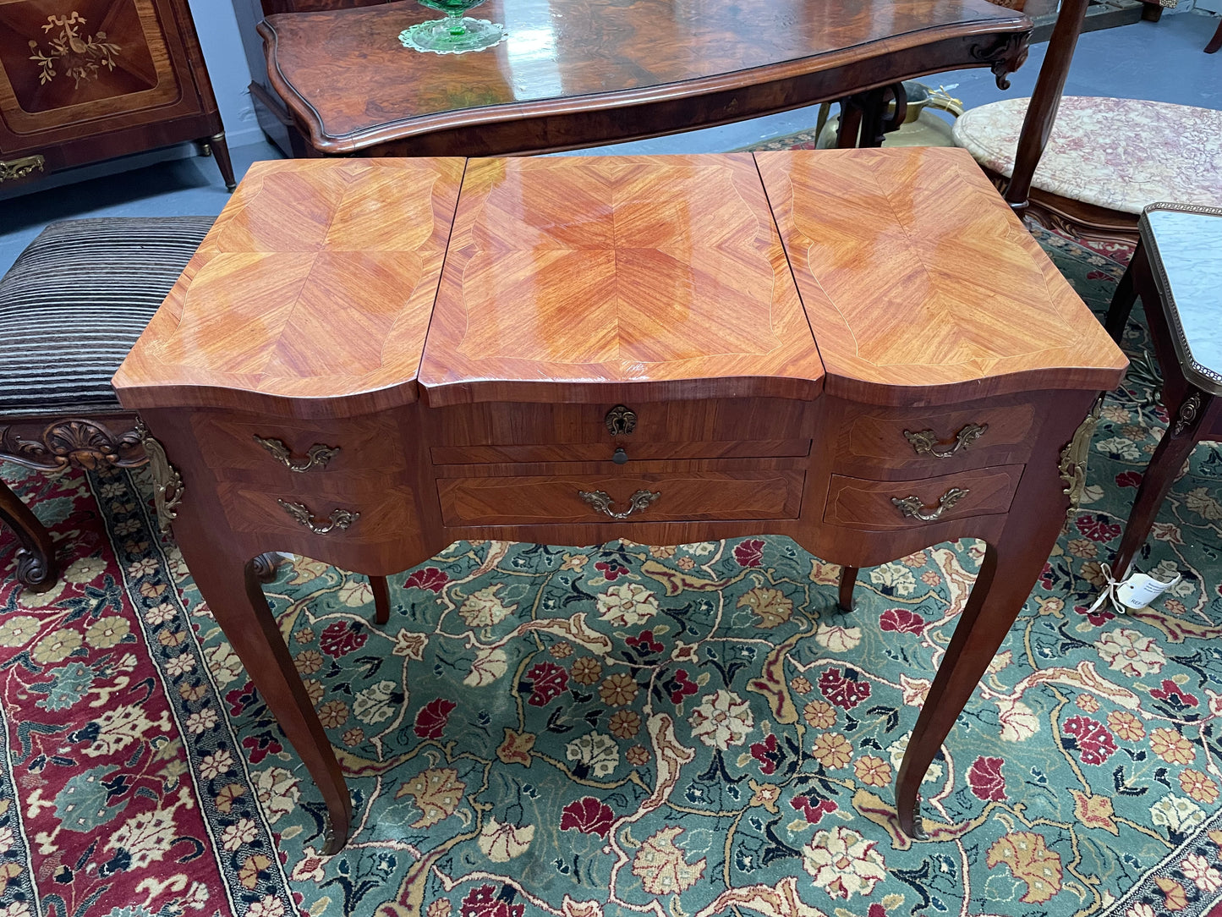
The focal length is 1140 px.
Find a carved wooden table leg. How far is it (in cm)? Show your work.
Pixel: (991, 606)
Edge pixels: (900, 826), (1082, 392)
Apparent size = √((1082 - 900)² + (826 - 392)²) = 471 px
Physical size ≈ 49.1 cm
Distance from the camera = focal length × physical size / apparent size = 1140 × 49.1 / 471 = 118.8 cm
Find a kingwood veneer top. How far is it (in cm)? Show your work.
Pixel: (612, 288)
Edge pixels: (158, 310), (1060, 282)
Apparent size = √((1060 - 158)² + (310 - 282)²) = 902 px
Physical size ≈ 87.3 cm
Distance from the camera = focal length × physical size / apparent size = 1140 × 87.3 / 902 = 110.3 cm
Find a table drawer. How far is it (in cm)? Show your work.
Pixel: (629, 417)
Edge pixels: (435, 425), (805, 420)
Apparent size = √((805 - 435)² + (425 - 420)²) = 370 px
Physical size ≈ 33.5 cm
Distance from the camera = focal length × physical size / apparent size = 1140 × 33.5 / 370 = 103.2 cm
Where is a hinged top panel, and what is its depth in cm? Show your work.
Pixel: (615, 285)
Edge pixels: (442, 285), (794, 288)
Apparent size = √((794 - 442)² + (288 - 285)²) = 352 px
Physical size ≈ 34.0 cm
Distance from the camera = focal length × physical size / apparent size = 1140 × 34.0 / 352 = 110.1 cm
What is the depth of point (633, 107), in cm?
150.4
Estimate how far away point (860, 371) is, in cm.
99.5
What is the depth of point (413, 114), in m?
1.44
